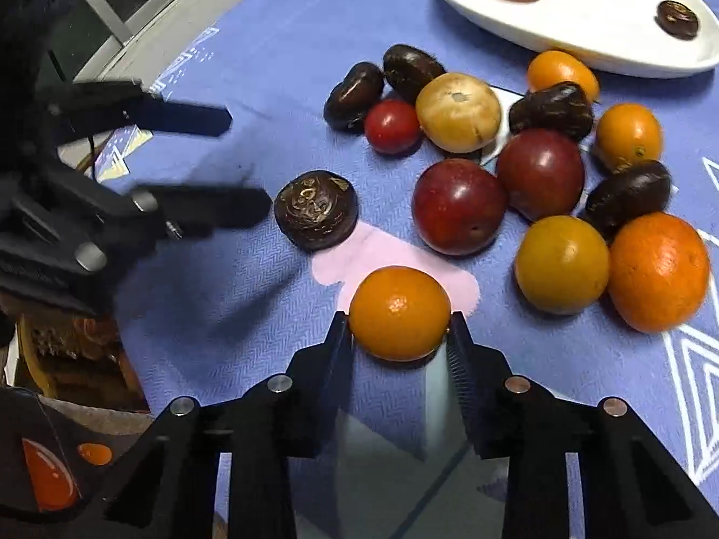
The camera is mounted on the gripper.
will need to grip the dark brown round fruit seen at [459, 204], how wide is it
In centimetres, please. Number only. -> 3.6
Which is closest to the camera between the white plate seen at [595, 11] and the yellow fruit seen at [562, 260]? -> yellow fruit
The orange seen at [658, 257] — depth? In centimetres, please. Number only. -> 8.9
